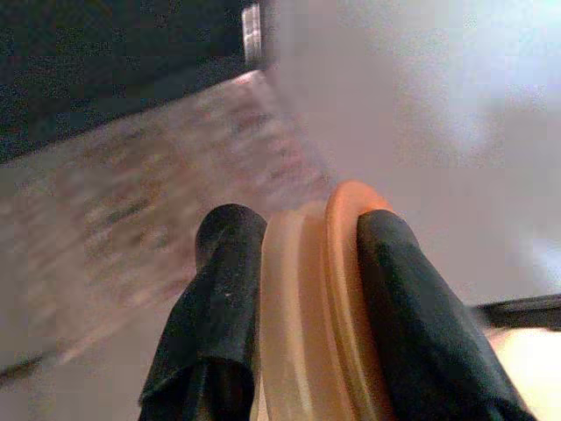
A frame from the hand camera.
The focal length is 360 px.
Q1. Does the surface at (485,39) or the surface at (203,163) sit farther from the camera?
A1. The surface at (203,163)

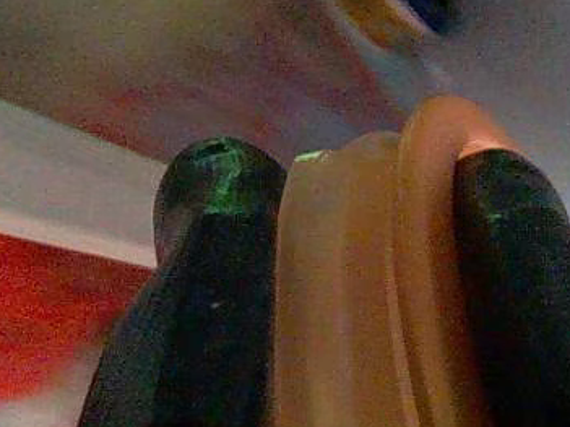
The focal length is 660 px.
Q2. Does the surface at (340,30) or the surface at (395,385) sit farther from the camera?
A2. The surface at (340,30)

